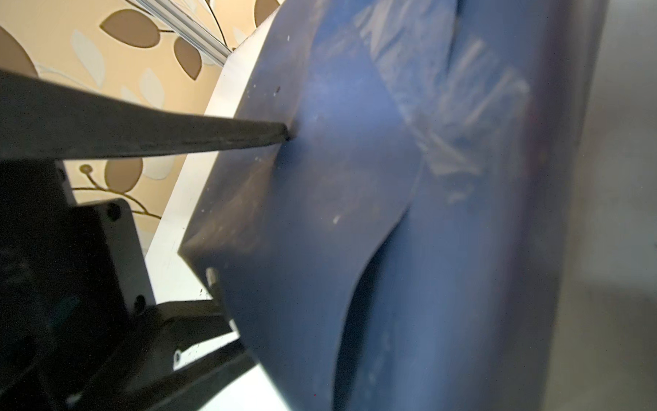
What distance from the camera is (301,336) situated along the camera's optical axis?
6.7 centimetres

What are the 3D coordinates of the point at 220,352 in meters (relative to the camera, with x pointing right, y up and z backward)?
(-0.040, -0.051, -0.091)

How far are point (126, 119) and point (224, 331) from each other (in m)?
0.100

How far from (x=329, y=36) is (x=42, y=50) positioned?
2.171ft

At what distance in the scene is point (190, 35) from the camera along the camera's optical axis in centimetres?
59.3

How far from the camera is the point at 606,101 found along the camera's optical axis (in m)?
0.087

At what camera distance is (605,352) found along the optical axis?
2.78 inches

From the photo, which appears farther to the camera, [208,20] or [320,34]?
[208,20]

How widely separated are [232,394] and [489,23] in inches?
8.81

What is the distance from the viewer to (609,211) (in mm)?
79

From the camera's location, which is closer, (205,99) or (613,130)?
(613,130)

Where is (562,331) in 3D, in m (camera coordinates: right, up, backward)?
(0.076, -0.038, -0.078)

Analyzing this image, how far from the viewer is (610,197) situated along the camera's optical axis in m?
0.080

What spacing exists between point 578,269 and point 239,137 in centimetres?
12.1

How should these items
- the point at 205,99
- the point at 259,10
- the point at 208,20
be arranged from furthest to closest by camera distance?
the point at 205,99, the point at 208,20, the point at 259,10

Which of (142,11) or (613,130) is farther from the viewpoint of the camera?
(142,11)

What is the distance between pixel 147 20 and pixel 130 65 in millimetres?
109

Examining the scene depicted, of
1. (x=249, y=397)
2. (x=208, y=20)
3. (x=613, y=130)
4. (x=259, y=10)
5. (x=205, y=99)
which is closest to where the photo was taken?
(x=613, y=130)

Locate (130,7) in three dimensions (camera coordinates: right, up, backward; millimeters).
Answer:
(-429, 397, -531)

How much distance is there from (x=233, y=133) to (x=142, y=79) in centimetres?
65.0

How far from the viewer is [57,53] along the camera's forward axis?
0.464m

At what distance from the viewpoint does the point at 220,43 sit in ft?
2.007

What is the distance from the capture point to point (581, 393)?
0.071 metres
